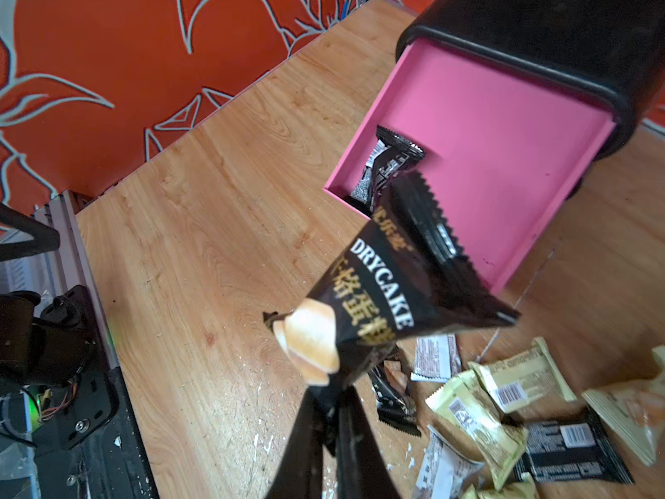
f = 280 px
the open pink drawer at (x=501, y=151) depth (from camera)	24.0 cm.
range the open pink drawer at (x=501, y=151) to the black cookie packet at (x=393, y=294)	23.3 cm.
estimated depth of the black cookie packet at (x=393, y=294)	7.0 cm.
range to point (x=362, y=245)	7.8 cm.
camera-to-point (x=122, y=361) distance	36.7 cm.
